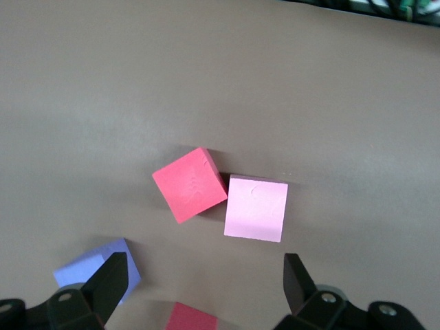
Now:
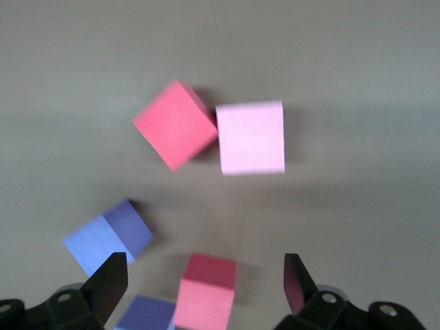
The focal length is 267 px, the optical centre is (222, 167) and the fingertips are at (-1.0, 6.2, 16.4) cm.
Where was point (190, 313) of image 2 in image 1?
out of view
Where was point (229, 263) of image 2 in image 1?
[210, 318]
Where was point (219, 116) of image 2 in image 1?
[231, 184]
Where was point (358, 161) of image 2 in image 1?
[344, 240]
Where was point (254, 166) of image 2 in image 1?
[255, 233]
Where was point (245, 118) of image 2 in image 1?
[253, 190]
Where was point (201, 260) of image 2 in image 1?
[184, 311]
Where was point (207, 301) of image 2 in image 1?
out of view
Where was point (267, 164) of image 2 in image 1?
[266, 233]
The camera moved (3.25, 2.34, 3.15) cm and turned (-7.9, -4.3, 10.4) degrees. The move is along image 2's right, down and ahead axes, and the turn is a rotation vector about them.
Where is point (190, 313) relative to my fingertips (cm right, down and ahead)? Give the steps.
Same point in image 1: out of view, so can't triangulate
Depth ≈ 29.0 cm
Right of the camera ≈ -3.4 cm
Down from the camera ≈ 16.0 cm
Offset = (right, down, depth) - fingertips = (-3.4, 16.0, 29.0) - (-1.0, 6.2, 16.4) = (-2.4, 9.8, 12.6) cm
Between the fingers? no
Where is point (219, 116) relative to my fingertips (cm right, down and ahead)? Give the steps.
Same point in image 1: (231, 184)
Lens distortion: small
With the camera's turn undone = (231, 184) rotated by (7.9, 4.3, -10.4) degrees = (251, 144)
Shift in x = 251 - 219 = 32 px
Pixels from centre = 251 - 222 = 29 px
Depth = (focal length * move right - pixels from centre * move ahead) / shift = (267 * 3.25 - 29 * 3.15) / 32 = (867.75 - 91.35) / 32 = 776.4 / 32 = 24.3 cm
Right of the camera = (x - centre x) * depth / focal length = (219 - 222) * 24.3 / 267 = -0.3 cm
Down from the camera = (y - centre y) * depth / focal length = (116 - 167) * 24.3 / 267 = -4.6 cm
Offset = (right, down, depth) - fingertips = (-0.3, -4.6, 24.3) - (-1.0, 6.2, 16.4) = (0.7, -10.8, 7.9) cm
Between the fingers? no
